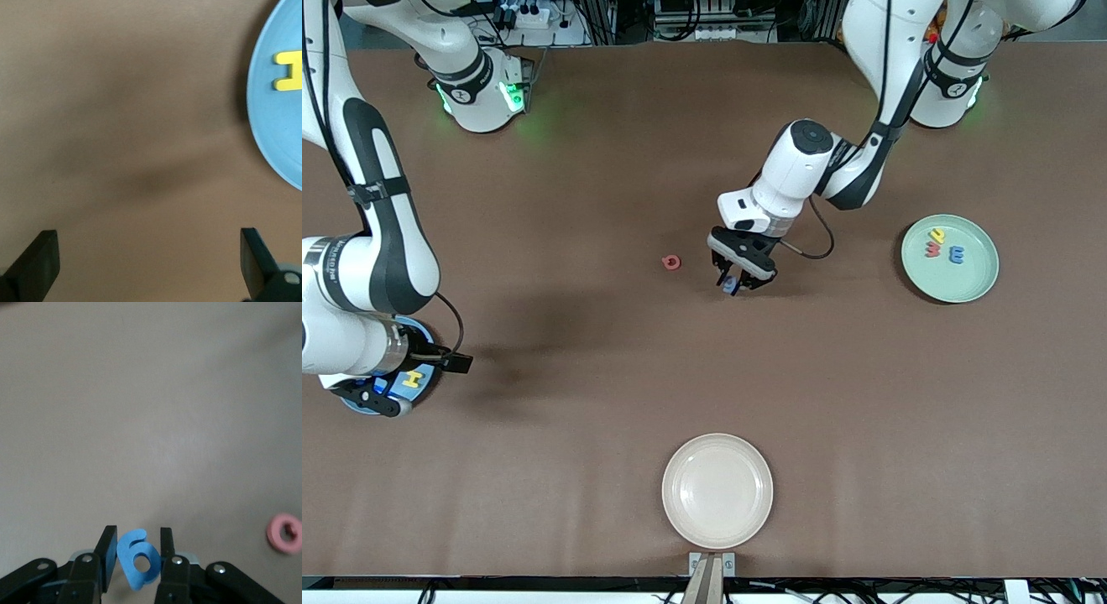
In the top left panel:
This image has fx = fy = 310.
(1) From the wrist camera, does the blue plate at [296, 168] show up left or right of the gripper?
Solution: Hmm, right.
(2) What distance along the pointing axis separates the jaws from the blue plate at [296, 168], in centimeters?
Solution: 8.6 cm ahead.
